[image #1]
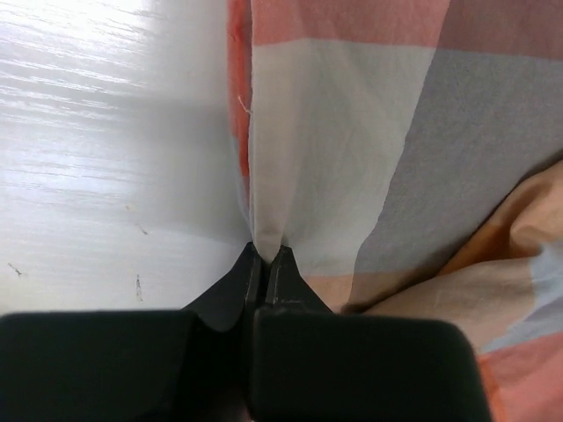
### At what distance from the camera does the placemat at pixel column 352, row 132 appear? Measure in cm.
12.6

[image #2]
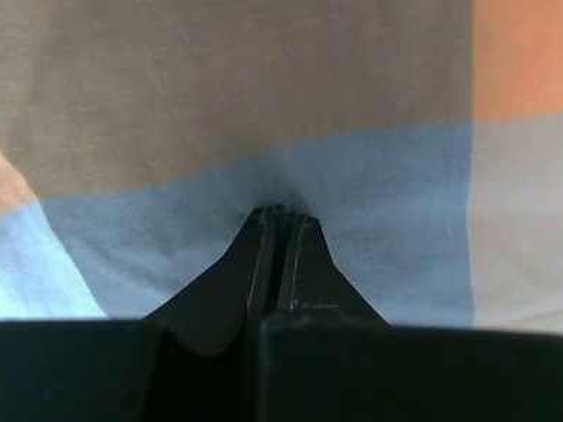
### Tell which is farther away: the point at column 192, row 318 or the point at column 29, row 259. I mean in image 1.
point at column 29, row 259

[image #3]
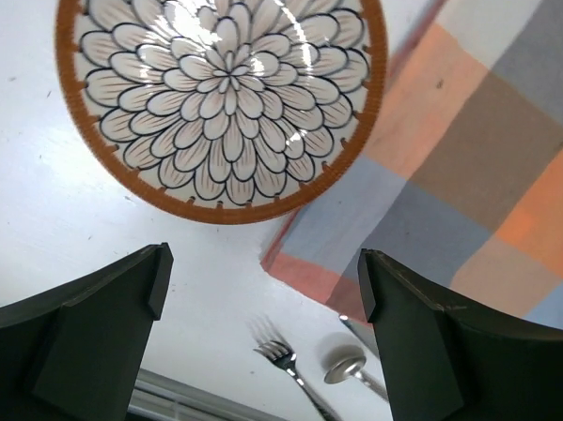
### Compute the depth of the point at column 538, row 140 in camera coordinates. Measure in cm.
30.7

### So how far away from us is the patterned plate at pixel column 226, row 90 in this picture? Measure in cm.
26.1

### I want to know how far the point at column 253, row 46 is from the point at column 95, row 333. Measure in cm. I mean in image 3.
21.5

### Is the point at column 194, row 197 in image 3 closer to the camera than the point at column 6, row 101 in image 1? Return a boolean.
false

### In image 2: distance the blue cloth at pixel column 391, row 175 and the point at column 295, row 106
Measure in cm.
3.1

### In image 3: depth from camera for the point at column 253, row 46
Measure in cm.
25.2

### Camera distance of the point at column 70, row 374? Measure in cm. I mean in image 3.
8.4

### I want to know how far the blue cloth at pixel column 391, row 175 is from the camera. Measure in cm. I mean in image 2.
13.5

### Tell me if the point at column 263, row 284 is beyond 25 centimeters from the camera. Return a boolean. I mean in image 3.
true

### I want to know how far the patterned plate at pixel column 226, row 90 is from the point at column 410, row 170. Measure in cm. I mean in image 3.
16.0

